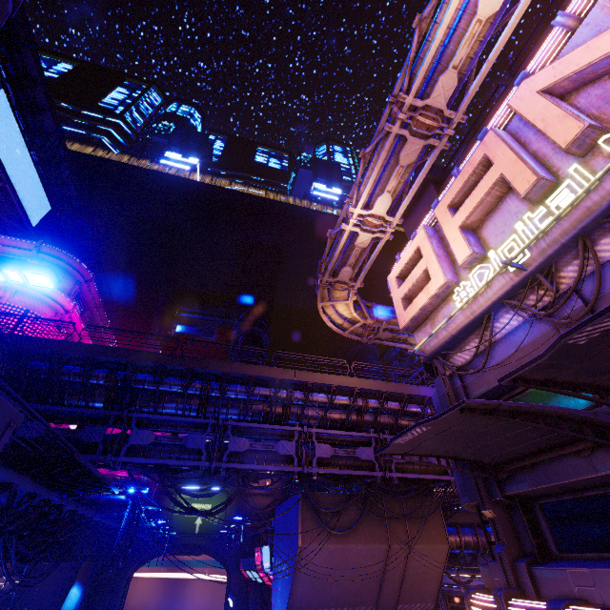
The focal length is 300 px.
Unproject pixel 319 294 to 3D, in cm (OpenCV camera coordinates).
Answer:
(97, -66, 2012)

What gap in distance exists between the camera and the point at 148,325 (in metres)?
65.1

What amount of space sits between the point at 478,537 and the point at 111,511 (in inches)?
980

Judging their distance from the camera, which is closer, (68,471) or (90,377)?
(68,471)

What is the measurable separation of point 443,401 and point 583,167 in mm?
8823

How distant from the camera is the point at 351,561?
726 inches

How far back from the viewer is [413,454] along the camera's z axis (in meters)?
9.11

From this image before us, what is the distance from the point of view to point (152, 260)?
67.4m

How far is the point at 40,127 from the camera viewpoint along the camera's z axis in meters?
33.2

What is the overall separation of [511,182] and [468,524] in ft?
84.7

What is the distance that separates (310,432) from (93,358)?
41.6ft

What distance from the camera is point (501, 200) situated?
10086mm

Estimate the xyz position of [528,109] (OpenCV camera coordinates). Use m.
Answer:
(6.49, -5.69, 8.86)

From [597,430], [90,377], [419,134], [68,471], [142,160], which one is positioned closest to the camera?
[597,430]

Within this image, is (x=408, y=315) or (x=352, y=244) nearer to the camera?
(x=408, y=315)

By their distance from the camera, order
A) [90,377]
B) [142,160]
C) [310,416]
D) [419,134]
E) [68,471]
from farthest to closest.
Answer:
1. [142,160]
2. [310,416]
3. [90,377]
4. [419,134]
5. [68,471]

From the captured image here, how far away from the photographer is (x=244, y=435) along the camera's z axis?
17.8 m

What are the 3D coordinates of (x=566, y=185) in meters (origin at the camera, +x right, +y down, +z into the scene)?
(6.90, -3.16, 8.05)

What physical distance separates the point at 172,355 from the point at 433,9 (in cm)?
1915

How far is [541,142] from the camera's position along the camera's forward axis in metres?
8.99

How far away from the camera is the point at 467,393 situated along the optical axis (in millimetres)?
11500

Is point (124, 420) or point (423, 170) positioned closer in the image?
point (423, 170)

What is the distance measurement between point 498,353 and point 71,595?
47.2 m
